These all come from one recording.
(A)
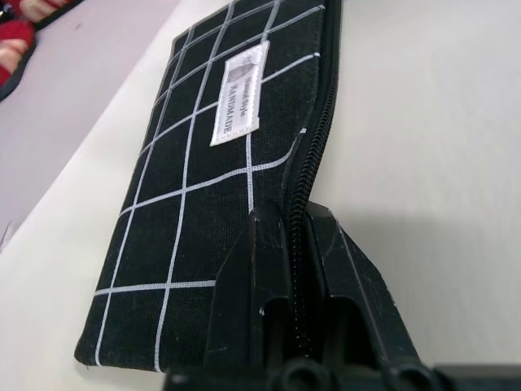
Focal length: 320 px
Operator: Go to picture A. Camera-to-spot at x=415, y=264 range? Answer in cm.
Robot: 10.3 centimetres
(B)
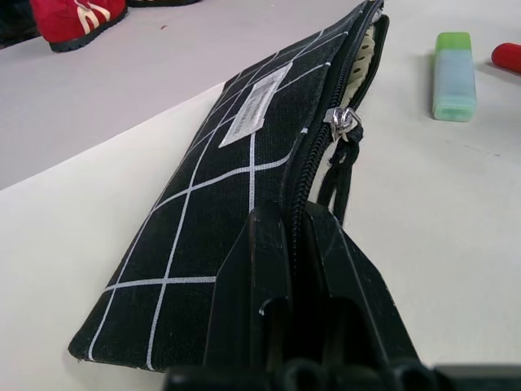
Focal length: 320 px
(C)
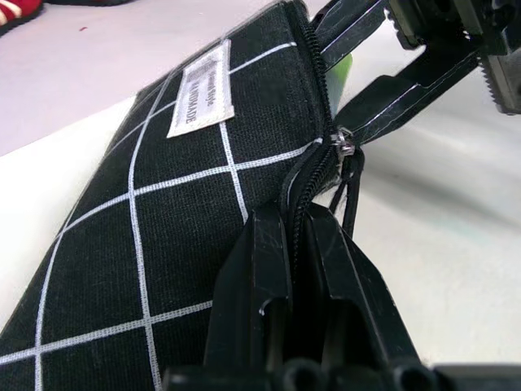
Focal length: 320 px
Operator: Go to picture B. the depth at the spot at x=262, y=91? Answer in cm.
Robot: 17.4 centimetres
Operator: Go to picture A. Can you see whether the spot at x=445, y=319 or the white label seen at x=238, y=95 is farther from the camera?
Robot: the white label seen at x=238, y=95
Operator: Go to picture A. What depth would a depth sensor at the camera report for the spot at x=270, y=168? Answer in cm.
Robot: 11.6 centimetres
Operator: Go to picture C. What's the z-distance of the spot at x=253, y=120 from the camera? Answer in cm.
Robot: 11.2 centimetres
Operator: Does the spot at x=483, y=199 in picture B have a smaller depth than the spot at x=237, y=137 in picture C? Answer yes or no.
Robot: no
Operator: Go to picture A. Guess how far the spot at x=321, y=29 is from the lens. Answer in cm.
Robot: 13.9 centimetres
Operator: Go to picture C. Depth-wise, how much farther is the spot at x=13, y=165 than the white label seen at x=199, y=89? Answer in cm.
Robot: 10.1 centimetres
